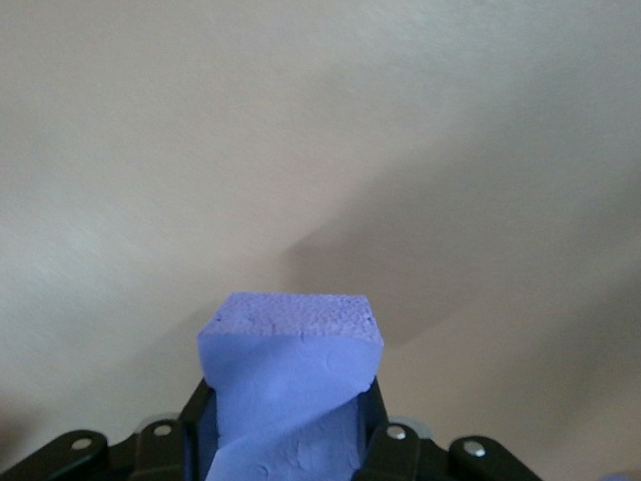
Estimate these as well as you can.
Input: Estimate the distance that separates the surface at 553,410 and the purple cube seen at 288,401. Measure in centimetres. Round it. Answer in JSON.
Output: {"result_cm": 22}
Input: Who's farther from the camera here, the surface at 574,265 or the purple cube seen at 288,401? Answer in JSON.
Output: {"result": "surface at 574,265"}
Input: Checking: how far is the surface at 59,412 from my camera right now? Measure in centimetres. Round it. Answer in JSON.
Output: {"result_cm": 24}
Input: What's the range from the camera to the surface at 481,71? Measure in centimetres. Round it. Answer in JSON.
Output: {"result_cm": 23}
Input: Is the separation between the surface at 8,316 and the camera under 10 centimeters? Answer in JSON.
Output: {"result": false}
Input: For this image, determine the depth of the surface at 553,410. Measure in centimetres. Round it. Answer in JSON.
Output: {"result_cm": 27}
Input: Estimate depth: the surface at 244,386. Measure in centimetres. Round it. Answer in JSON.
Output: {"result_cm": 13}
